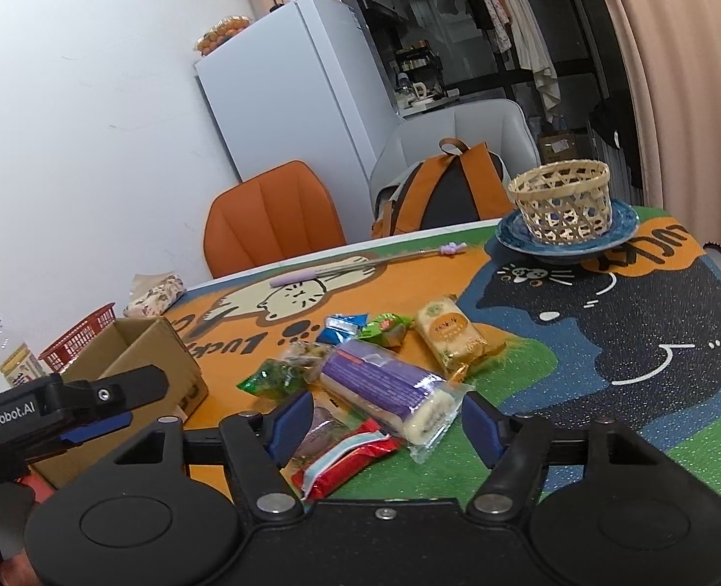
[request] is the camera less than 16 cm away from the red packet located at x=350, y=459
(yes/no)
[reply] no
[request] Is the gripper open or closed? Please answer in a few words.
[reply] The gripper is open.
[request] Could you tell me how far apart the orange-and-green table mat located at x=580, y=407 and the red packet located at x=350, y=459 really are?
[reply] 14.8 cm
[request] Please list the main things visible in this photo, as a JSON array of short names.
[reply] ["packaged snacks", "cardboard box", "woven basket", "plate", "table mat", "backpack", "chairs", "curtain", "robot gripper"]
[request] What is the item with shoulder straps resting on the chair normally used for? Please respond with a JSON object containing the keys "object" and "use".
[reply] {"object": "backpack", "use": "carrying personal belongings on the back"}
